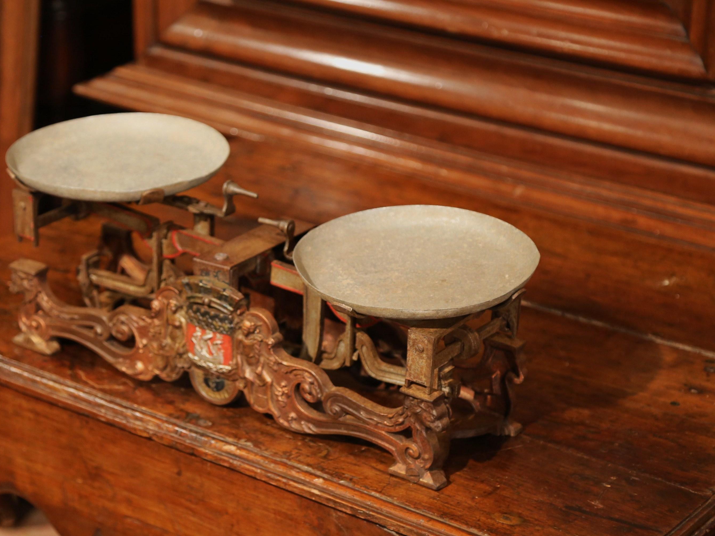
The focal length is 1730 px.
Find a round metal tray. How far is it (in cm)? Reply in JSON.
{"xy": [415, 261], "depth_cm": 157.9}
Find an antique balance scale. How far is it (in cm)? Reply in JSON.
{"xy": [275, 297], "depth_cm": 170.3}
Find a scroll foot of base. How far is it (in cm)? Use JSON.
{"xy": [423, 479], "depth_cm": 155.1}
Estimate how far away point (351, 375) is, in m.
1.697
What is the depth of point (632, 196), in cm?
186.6
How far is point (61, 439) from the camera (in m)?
1.784
